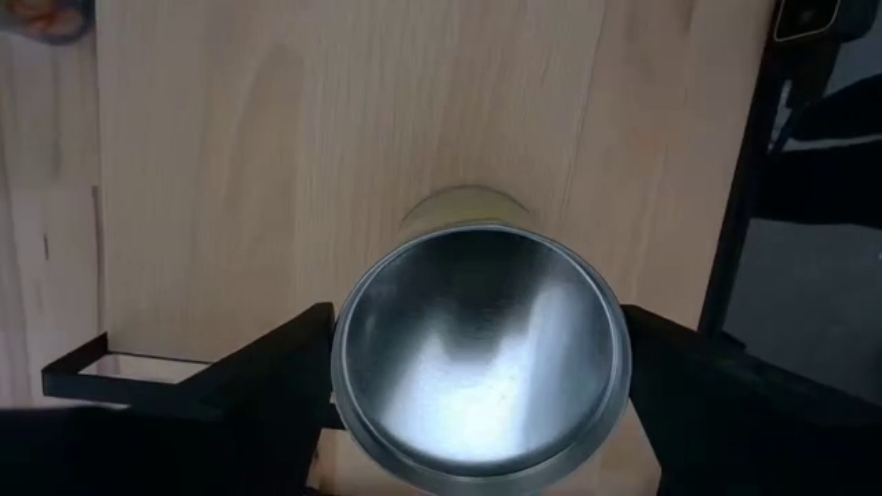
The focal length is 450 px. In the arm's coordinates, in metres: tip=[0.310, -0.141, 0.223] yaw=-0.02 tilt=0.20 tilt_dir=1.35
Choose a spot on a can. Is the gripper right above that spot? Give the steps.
Can: at (480, 361)
Spot straight below the gripper: (485, 330)
Offset right in the image ≈ -0.002 m
Offset up in the image ≈ -0.007 m
Image right, in the arm's axes = (cos(yaw), sin(yaw)) = (cos(-0.02), sin(-0.02)) = (1.000, -0.020)
Image up, in the arm's axes = (-sin(yaw), cos(yaw)) = (0.020, 1.000)
Move = offset right * image right + offset up * image up = -0.002 * (1.000, -0.020) + (-0.007) * (0.020, 1.000) = (-0.002, -0.007) m
Goal = tip + move = (0.310, -0.141) + (-0.002, -0.007) = (0.308, -0.148) m
Distance to move = sqrt((-0.002)^2 + (-0.007)^2) = 0.007 m
Lined up (within 0.02 m)? 0.007 < 0.02, so yes
